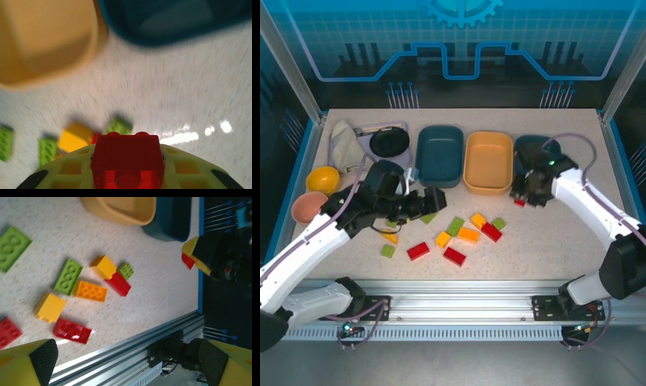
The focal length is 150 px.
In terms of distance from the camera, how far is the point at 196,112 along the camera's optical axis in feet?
0.678

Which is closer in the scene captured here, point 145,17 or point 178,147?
point 145,17

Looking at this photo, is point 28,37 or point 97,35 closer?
point 97,35

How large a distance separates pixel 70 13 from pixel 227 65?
0.707ft

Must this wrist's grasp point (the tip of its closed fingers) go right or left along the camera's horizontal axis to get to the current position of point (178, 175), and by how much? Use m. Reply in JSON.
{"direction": "right", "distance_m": 0.018}

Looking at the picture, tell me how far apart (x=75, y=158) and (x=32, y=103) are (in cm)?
23.2

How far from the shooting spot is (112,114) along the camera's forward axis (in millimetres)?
233

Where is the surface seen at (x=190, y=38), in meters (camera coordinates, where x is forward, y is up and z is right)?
(0.132, 0.049, 0.055)

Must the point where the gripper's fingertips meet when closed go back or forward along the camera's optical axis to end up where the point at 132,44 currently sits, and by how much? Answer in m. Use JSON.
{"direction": "forward", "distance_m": 0.051}

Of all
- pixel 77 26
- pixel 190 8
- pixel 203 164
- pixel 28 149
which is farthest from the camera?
pixel 28 149

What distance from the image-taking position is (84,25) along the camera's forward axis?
209mm

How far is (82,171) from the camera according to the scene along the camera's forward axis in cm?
6.0

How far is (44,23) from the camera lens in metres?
0.220

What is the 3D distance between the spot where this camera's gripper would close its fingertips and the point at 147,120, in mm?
134

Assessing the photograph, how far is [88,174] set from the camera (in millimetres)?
59

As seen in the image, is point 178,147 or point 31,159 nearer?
point 178,147

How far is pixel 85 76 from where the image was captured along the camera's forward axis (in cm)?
22.9

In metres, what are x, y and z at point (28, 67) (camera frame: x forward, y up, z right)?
(0.234, 0.044, -0.150)

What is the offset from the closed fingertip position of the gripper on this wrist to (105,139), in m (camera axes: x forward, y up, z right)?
(-0.022, 0.014, -0.011)

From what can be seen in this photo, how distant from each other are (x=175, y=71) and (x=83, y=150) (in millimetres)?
161

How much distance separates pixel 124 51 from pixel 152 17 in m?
0.055

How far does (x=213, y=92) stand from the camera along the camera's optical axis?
0.197 m

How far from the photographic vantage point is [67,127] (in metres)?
0.228

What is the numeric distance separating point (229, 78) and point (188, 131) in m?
0.085

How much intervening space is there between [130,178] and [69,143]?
18.6 centimetres

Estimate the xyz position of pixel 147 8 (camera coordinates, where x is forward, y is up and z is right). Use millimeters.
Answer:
(190, 109, 26)

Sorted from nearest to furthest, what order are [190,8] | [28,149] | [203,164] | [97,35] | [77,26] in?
1. [203,164]
2. [97,35]
3. [190,8]
4. [77,26]
5. [28,149]
